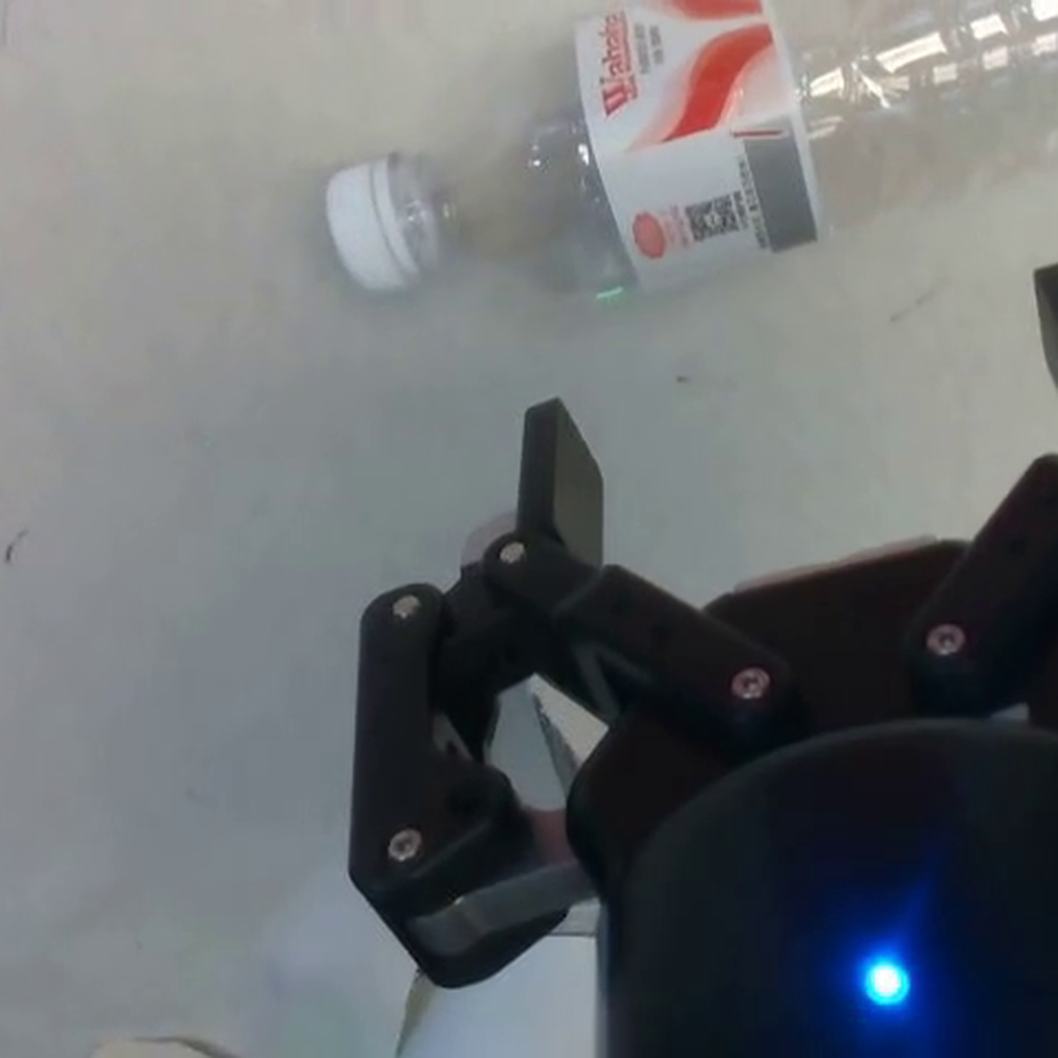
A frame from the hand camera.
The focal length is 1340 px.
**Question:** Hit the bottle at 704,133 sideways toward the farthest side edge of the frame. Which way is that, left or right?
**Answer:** left

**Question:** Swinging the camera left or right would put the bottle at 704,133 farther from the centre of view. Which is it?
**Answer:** left

